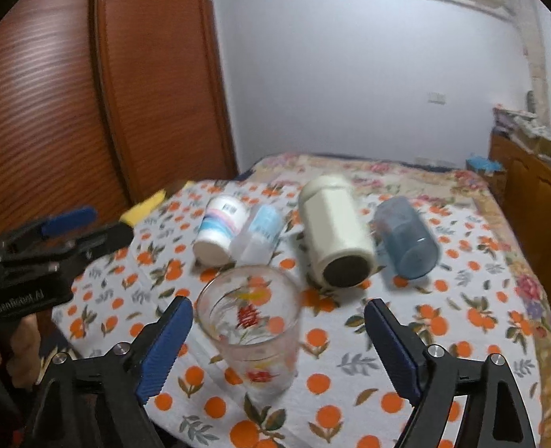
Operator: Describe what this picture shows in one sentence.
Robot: A black robot gripper reaches toward several cups, some lying on their sides, on a table with a colourful floral cover in a room with a pale wall and a brown wooden panel.
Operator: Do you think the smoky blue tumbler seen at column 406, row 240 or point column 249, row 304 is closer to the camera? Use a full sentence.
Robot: Of the smoky blue tumbler seen at column 406, row 240 and point column 249, row 304, nearest the camera position is point column 249, row 304.
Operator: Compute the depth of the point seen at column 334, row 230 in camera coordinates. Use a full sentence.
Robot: The range from the camera to the point seen at column 334, row 230 is 9.7 in.
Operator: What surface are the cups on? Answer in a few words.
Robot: A floral-patterned tabletop
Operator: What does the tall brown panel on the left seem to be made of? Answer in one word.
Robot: Wood
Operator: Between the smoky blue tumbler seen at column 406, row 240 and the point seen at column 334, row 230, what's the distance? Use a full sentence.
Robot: Going straight from the smoky blue tumbler seen at column 406, row 240 to the point seen at column 334, row 230 covers 3.4 in.
